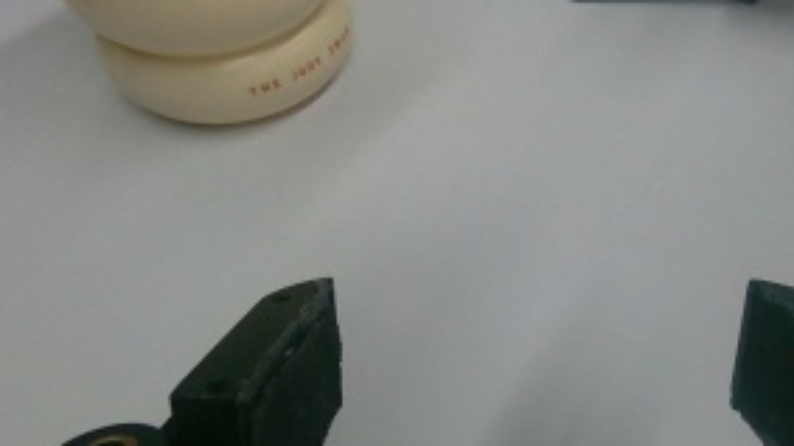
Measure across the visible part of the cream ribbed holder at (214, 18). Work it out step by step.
Real span ≈ 8.9 cm
Edges: (99, 33), (349, 33)
Span in pixels = 349 - 99 = 250 px
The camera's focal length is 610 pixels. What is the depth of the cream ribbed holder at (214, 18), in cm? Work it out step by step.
Depth = focal length · real span / span in pixels = 610 · 8.9 / 250 = 21.7 cm
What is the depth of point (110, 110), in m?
0.25
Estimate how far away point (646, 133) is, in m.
0.26
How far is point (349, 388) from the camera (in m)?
0.19
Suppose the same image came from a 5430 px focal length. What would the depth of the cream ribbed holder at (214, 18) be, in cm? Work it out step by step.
Depth = focal length · real span / span in pixels = 5430 · 8.9 / 250 = 193.3 cm
